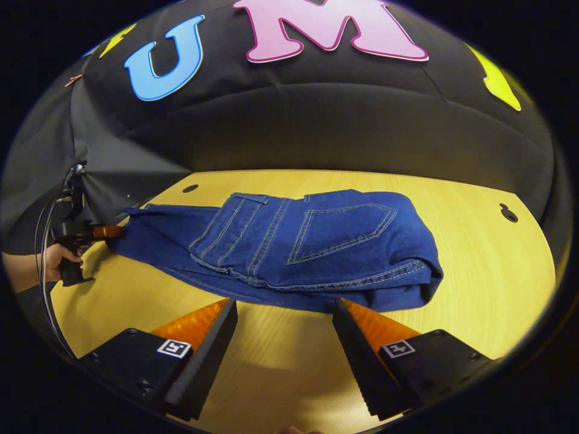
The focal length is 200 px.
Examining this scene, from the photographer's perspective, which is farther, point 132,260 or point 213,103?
point 213,103

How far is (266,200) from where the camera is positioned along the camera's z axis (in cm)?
27.4

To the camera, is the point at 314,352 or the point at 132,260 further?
the point at 132,260

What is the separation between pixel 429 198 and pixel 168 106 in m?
0.71

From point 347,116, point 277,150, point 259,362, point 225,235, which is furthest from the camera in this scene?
point 277,150

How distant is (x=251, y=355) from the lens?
0.466ft

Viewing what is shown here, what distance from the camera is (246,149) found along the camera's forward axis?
1.559 ft

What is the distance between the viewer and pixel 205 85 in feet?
1.08

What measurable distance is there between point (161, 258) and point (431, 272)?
375 millimetres

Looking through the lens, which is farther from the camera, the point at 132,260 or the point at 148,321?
the point at 132,260

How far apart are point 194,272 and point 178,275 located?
1.21 inches

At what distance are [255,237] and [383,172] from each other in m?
0.34

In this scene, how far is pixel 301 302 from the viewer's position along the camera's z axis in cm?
18.6

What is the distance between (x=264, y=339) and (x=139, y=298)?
209 millimetres

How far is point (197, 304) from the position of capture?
7.68 inches

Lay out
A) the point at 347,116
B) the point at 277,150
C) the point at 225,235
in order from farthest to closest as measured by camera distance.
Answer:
the point at 277,150 → the point at 347,116 → the point at 225,235

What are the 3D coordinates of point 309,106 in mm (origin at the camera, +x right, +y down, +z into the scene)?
(44, -254, 333)

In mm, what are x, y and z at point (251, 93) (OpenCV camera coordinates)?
(-79, -307, 335)

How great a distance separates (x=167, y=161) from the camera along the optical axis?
60.6cm

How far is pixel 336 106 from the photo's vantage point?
0.32 m

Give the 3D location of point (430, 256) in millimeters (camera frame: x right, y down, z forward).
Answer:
(145, 44, 155)

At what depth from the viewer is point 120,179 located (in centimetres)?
59.7

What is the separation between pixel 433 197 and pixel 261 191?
37.1 cm
